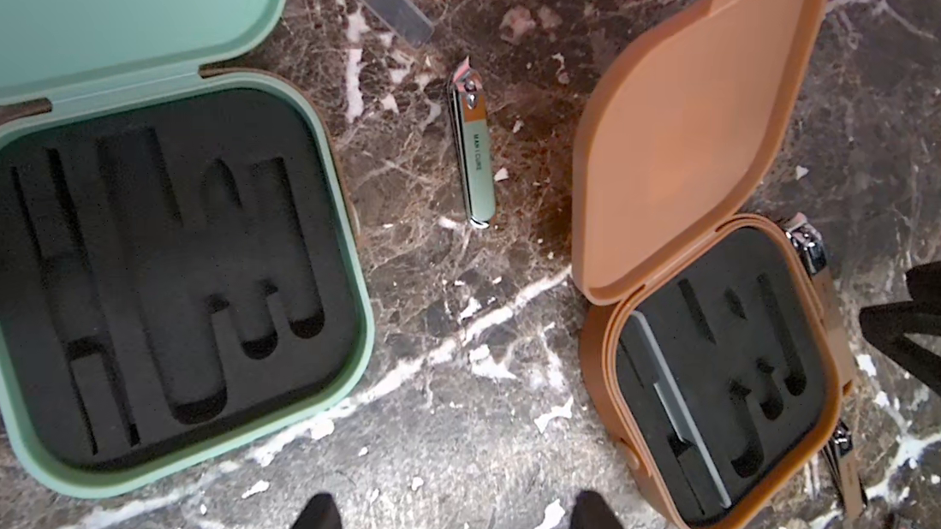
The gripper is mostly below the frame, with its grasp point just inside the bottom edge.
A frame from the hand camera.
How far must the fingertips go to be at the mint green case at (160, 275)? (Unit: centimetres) 13.0 centimetres
